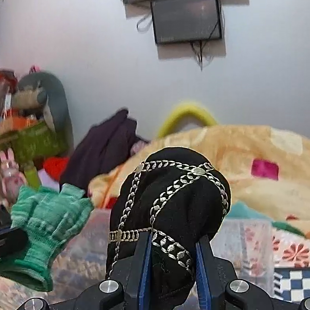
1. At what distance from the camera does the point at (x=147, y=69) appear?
About 154.1cm
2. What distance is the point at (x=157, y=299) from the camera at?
About 10.1cm
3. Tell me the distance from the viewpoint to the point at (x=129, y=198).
About 15.8cm
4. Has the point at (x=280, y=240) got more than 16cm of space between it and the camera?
Yes
